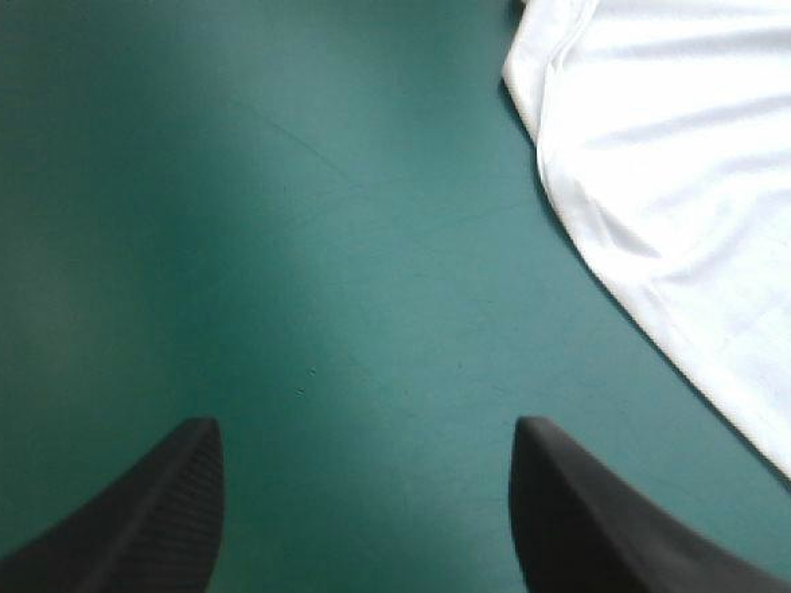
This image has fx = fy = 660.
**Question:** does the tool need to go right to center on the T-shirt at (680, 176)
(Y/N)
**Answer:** Y

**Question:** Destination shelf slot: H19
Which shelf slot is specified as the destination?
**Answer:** H19

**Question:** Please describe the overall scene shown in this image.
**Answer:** A piece of white fabric with a folded edge lies on a dark green surface, extending beyond the upper right of the frame. The rest of the surface is largely bare, with a few faint scratches and marks. Two blurred, dark gripper fingers protrude from the bottom edge.

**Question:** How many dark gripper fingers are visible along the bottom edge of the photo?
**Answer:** Two

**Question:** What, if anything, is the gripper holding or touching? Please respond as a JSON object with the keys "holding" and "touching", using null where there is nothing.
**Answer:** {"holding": null, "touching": null}

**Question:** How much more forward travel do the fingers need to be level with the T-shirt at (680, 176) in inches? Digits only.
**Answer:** 12

